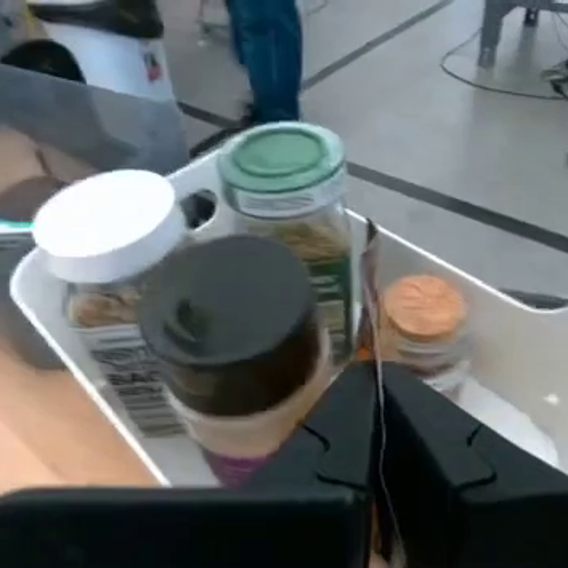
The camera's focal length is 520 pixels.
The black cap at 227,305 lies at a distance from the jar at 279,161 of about 7.0 centimetres.
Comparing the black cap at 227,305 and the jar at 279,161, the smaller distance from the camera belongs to the black cap.
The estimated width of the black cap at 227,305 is 3.9 centimetres.
